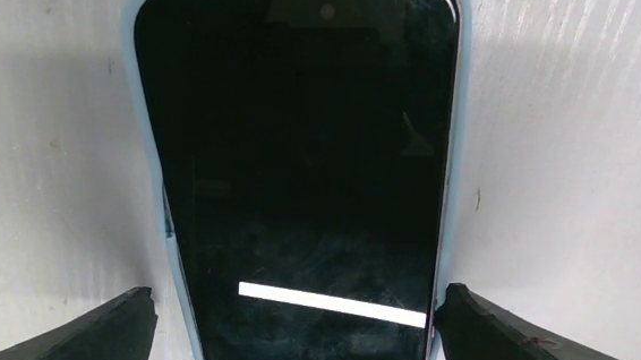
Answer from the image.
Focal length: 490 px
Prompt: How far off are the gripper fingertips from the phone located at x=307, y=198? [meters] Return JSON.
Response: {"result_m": 0.03}

